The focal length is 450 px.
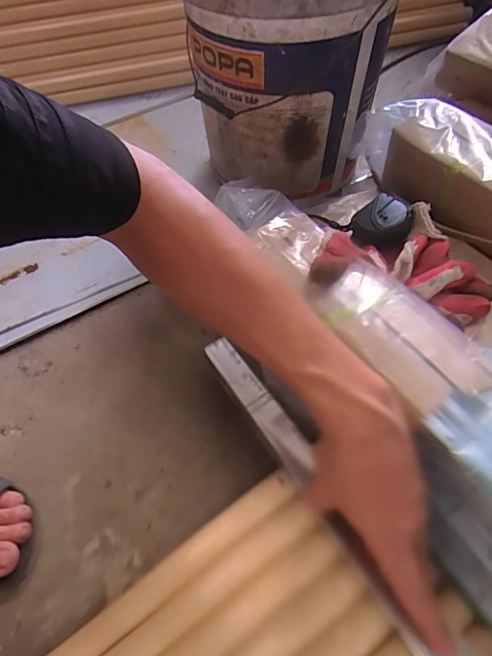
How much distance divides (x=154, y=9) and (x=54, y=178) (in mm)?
818

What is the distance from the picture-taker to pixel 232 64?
1.749 ft

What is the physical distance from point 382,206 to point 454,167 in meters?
0.09

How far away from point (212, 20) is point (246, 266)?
1.220 ft

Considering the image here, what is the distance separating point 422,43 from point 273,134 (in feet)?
2.12

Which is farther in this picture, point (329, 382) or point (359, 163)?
point (359, 163)

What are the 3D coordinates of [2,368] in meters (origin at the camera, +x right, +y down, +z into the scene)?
(-0.324, 0.052, 0.583)

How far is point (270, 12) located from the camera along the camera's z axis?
18.00 inches

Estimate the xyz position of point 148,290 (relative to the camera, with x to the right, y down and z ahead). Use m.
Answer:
(-0.143, -0.056, 0.645)

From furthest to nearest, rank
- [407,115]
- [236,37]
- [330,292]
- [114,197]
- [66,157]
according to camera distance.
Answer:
[407,115] > [236,37] > [330,292] > [114,197] > [66,157]

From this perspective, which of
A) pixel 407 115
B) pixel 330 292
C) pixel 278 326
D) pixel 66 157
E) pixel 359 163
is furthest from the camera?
pixel 359 163

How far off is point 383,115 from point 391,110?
1.1 centimetres

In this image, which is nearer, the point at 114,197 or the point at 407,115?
the point at 114,197

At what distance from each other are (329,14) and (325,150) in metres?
0.20

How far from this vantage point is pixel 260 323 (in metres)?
0.34

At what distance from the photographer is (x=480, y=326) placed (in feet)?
1.59

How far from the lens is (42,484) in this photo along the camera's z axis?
19.79 inches

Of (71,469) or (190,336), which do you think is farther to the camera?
(190,336)

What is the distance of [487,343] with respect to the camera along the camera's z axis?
47.8 centimetres

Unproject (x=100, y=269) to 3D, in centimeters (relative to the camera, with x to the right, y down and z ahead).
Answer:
(-22.2, -9.1, 66.4)

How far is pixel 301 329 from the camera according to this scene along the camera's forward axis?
37.4 centimetres

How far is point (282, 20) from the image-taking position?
462 mm

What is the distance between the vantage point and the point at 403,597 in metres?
0.37
